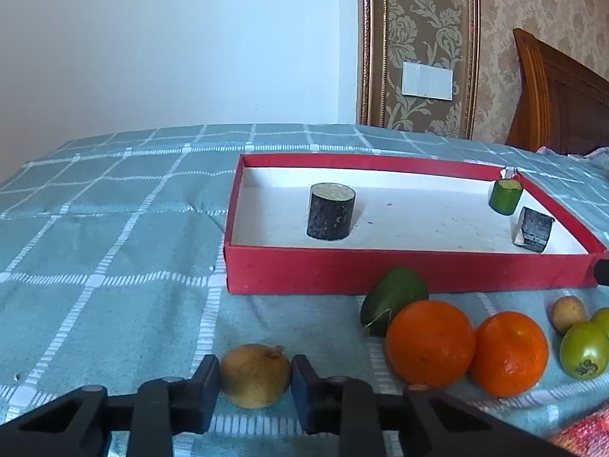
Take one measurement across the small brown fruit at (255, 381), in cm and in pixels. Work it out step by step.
True span: about 2.7 cm
Opposite edges: (255, 344), (255, 408)
Apparent span = 408 - 344 = 64 px
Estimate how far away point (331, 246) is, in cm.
26.7
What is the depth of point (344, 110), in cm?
85.0
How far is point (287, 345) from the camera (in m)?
0.186
